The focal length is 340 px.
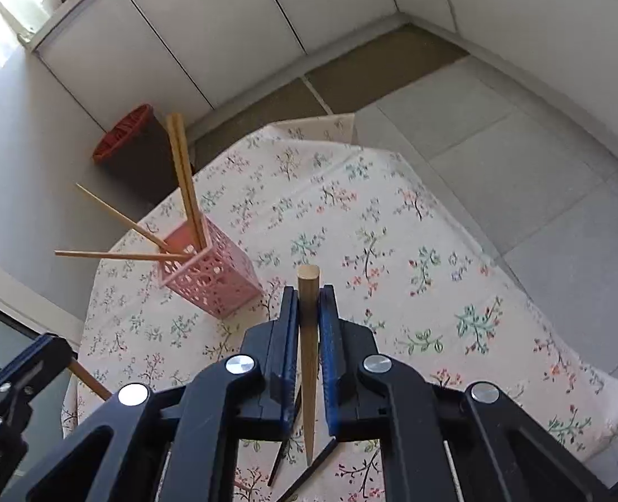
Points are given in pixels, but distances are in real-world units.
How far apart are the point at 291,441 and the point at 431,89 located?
3.048 feet

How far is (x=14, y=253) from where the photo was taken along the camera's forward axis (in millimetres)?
573

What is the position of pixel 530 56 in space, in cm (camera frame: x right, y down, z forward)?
(50.8, -42.5, 56.6)

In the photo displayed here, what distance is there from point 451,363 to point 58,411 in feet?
2.010

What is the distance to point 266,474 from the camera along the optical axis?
0.289 metres

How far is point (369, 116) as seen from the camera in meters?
0.909

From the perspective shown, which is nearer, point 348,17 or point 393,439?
point 393,439

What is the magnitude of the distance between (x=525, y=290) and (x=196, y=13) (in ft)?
3.925

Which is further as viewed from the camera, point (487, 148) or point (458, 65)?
point (458, 65)

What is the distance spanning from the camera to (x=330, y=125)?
0.617 metres

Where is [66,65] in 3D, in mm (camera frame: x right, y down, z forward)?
(-868, -629, 859)

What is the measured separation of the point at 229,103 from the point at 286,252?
988mm

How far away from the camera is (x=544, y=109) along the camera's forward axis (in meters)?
0.650

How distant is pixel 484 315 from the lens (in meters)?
0.281

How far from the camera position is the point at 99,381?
45.5cm

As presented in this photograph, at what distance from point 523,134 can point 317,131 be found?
19.12 inches

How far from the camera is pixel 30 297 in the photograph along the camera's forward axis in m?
0.478

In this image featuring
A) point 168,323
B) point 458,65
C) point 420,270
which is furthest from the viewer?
point 458,65

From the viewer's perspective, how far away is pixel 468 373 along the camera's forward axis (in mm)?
263

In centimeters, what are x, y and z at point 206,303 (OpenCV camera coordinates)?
(-12.0, 6.3, 39.0)

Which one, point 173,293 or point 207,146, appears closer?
point 173,293

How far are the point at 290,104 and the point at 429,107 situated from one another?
51.2cm

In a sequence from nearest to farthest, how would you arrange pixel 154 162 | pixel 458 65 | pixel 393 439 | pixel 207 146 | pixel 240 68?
pixel 393 439, pixel 458 65, pixel 154 162, pixel 240 68, pixel 207 146
